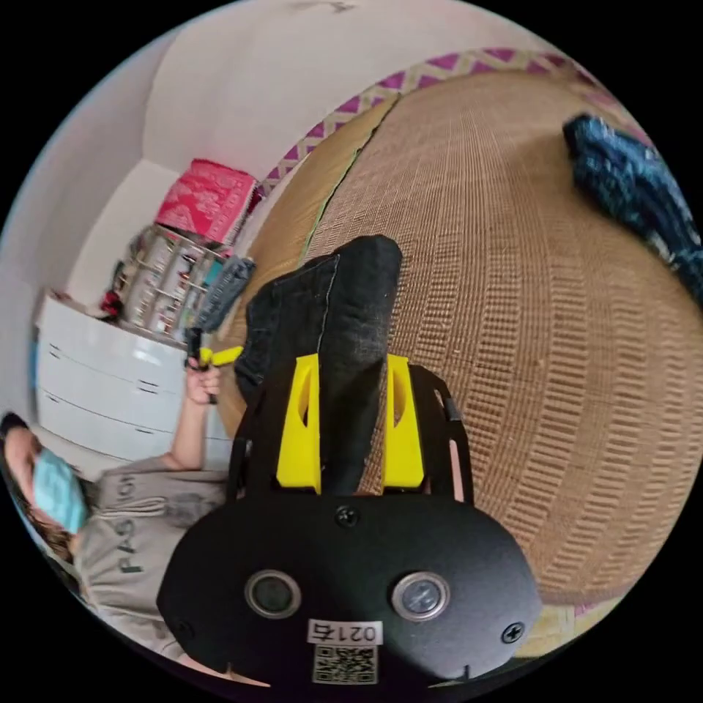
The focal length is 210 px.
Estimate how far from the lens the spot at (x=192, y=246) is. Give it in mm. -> Roughly 1868 millimetres.
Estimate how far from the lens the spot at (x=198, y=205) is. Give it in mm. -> Roughly 1573 millimetres.
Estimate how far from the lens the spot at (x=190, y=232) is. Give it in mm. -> Roughly 1636 millimetres.
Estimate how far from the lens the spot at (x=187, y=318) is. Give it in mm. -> Roughly 2088 millimetres.
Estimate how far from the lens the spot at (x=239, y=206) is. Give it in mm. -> Roughly 1843 millimetres.
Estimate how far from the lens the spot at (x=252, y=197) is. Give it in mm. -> Roughly 1929 millimetres.
